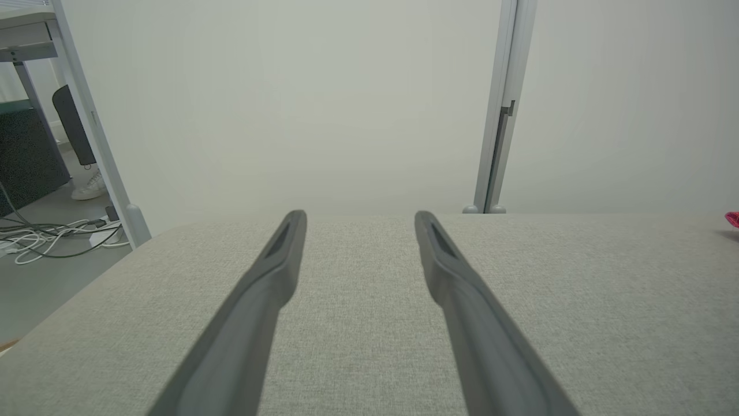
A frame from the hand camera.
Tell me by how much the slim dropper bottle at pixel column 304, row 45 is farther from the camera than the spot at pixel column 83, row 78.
not in view
